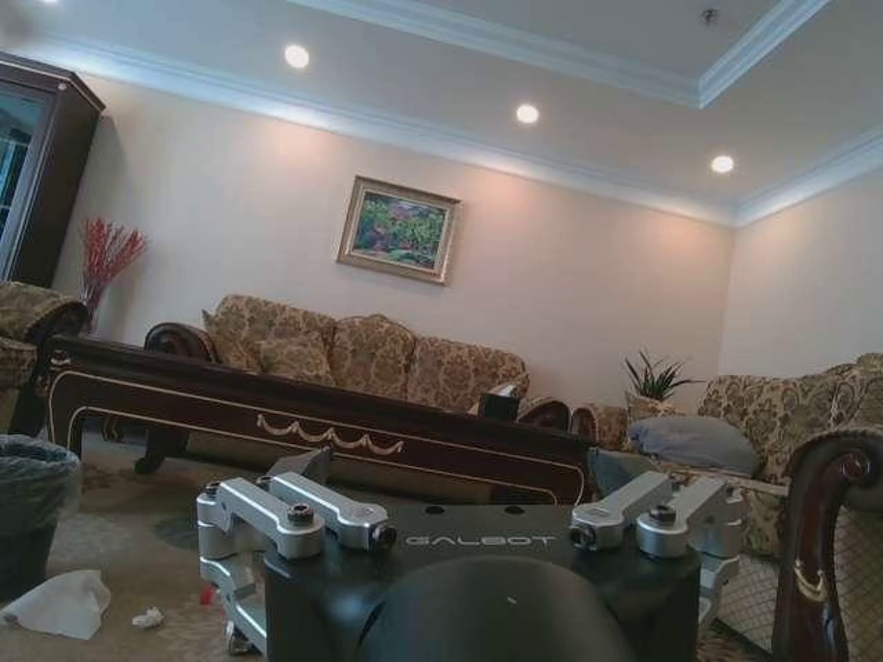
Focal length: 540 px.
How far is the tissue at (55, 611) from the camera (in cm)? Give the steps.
Physical span ≈ 10.7 cm
Edge pixels: (55, 575), (55, 635)
Span in the image = 635 − 575 = 60 px
Depth = focal length × physical span ÷ span in the image = 540 × 10.7 ÷ 60 = 96.3 cm
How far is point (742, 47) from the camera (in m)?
2.631
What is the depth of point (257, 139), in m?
3.616
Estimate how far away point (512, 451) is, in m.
1.636
